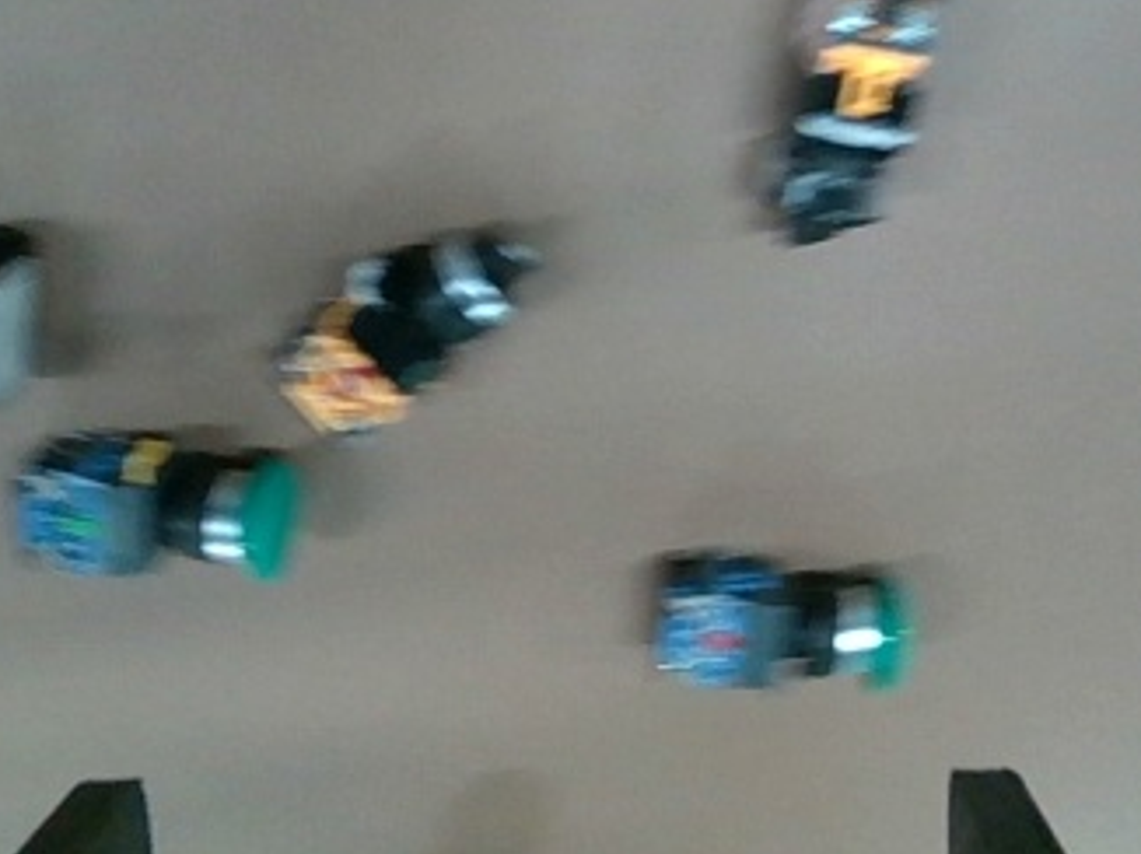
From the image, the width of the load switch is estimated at 0.037m.
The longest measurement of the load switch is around 0.083m.
